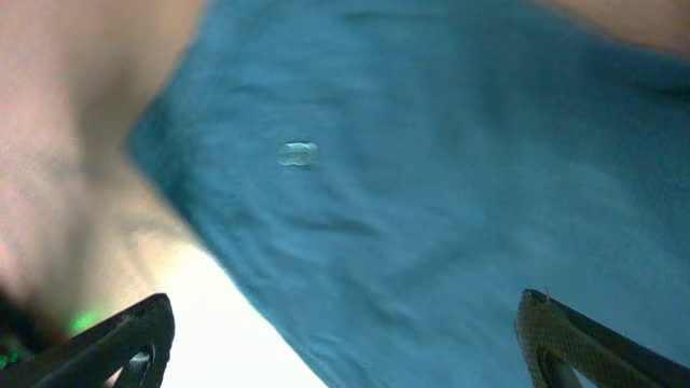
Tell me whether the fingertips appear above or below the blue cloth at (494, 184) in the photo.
below
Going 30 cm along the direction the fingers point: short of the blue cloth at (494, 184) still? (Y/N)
N
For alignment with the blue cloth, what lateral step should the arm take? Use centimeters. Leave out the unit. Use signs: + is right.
+9.5
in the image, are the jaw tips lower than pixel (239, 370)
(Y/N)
N
